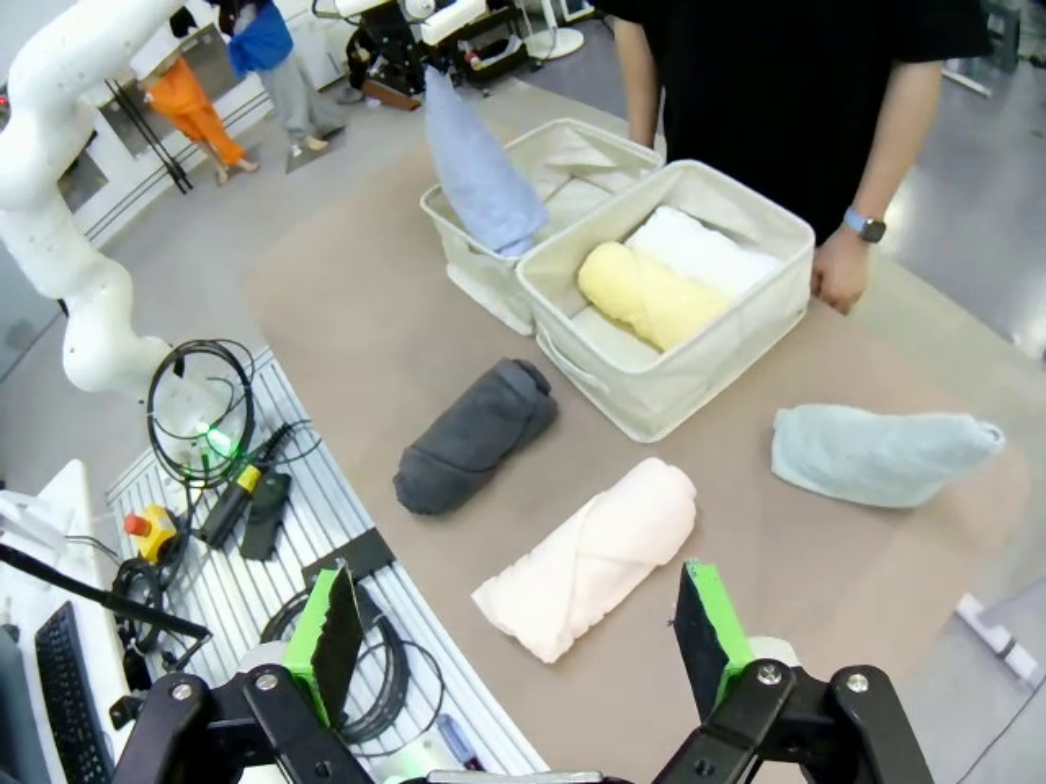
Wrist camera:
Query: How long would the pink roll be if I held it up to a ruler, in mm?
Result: 220
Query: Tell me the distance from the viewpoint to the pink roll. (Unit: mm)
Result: 507
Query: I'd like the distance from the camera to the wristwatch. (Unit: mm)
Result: 657
